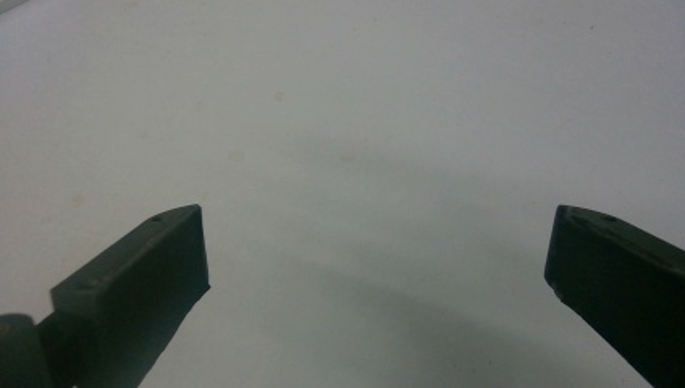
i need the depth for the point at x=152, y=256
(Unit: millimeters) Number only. 68
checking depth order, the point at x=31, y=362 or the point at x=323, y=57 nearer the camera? point at x=31, y=362
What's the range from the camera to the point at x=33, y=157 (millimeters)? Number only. 205
